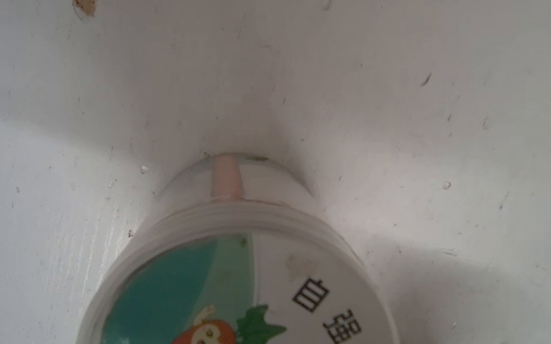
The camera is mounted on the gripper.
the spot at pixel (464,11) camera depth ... 163 millimeters
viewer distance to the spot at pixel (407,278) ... 188 millimeters
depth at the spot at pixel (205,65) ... 152 millimeters
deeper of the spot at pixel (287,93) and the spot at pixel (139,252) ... The spot at pixel (287,93)
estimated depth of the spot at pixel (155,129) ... 154 millimeters
